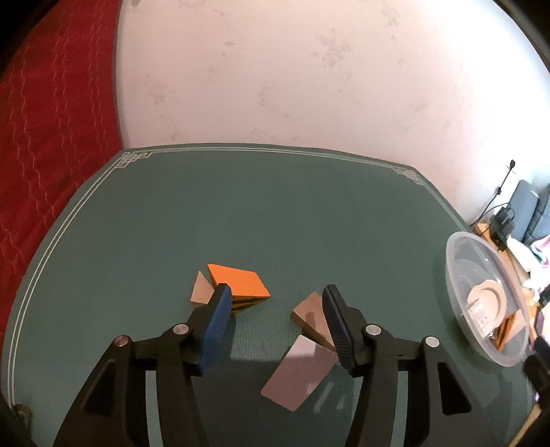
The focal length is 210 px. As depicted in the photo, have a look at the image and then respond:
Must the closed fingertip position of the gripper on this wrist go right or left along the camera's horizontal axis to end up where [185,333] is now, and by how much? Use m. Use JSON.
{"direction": "left", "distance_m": 0.034}

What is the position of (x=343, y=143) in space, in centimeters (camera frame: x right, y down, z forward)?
(16.6, -21.6, 46.0)

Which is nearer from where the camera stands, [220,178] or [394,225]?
[394,225]

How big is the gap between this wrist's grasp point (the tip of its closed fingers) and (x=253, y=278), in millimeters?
58

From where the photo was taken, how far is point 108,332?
12.8cm

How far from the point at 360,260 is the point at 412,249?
95 millimetres

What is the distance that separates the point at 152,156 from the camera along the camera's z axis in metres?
0.361

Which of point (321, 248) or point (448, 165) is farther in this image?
point (448, 165)

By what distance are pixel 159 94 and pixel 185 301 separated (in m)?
0.469

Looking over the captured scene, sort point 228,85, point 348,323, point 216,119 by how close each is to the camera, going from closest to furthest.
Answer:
point 348,323, point 228,85, point 216,119

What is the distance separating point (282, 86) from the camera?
374 millimetres

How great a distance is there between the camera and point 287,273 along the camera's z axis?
20.3 cm

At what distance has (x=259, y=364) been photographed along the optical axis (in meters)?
0.137

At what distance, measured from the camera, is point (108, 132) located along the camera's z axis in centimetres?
32.6

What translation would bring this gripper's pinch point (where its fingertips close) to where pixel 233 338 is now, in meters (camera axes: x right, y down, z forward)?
(-0.032, 0.049, 0.020)

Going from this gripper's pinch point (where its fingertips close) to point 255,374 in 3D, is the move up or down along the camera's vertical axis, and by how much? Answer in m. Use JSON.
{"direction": "down", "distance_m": 0.070}

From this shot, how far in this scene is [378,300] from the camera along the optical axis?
187 mm

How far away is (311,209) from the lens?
0.923 ft

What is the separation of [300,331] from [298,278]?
0.177 ft

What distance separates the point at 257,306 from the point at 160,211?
0.178 metres

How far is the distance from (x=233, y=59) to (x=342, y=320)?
48.5cm

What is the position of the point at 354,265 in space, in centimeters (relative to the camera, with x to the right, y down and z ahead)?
(8.6, 3.6, 21.7)

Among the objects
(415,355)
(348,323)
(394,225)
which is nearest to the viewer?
(415,355)

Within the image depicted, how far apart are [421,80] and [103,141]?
75.8 centimetres

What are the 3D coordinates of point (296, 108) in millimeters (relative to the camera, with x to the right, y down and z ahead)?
(47, -273, 408)

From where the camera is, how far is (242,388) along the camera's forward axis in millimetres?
122
